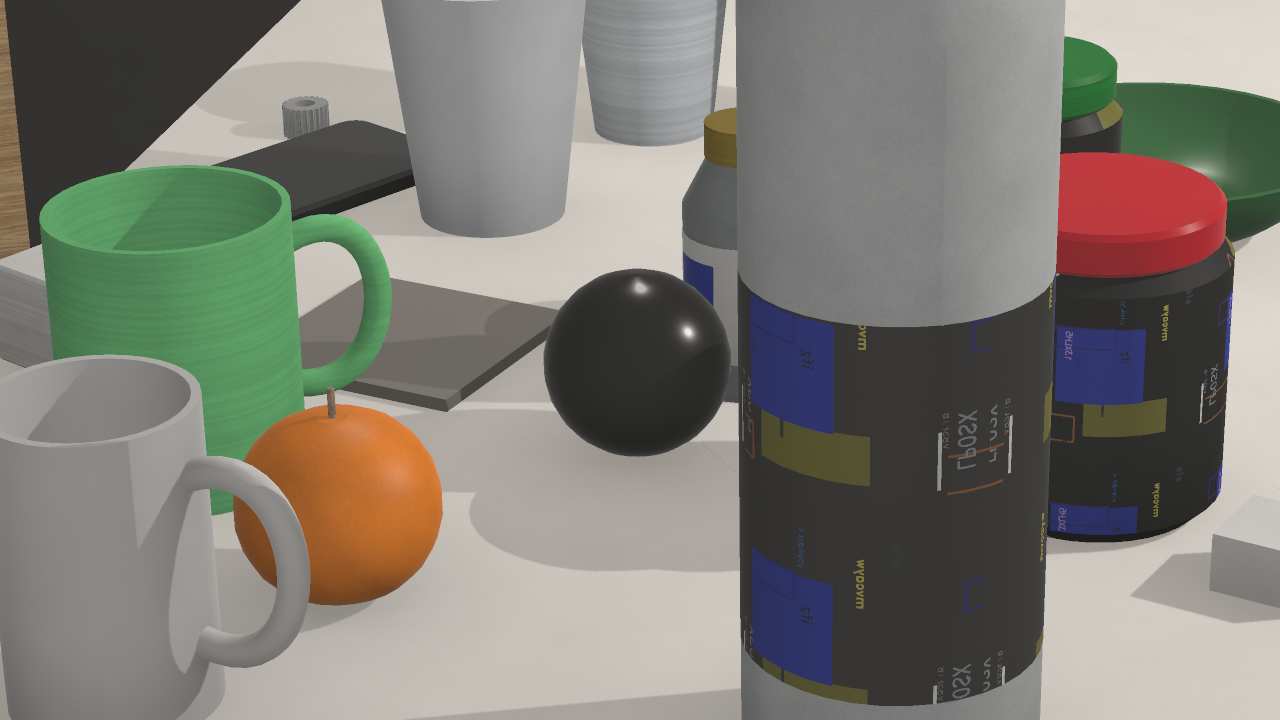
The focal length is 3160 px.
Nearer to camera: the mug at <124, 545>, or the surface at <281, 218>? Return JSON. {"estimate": "mug at <124, 545>"}
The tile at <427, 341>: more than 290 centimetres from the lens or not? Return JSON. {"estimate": false}
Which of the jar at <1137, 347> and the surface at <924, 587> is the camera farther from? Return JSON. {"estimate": "jar at <1137, 347>"}
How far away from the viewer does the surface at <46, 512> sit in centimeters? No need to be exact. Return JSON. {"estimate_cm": 92}
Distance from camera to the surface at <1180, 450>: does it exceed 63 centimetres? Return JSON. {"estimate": true}
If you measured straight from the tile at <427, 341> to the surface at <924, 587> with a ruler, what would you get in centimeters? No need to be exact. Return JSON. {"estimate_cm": 39}
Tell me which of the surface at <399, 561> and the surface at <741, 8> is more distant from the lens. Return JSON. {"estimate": "surface at <399, 561>"}
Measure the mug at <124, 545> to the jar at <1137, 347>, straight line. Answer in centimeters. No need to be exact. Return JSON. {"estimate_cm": 33}
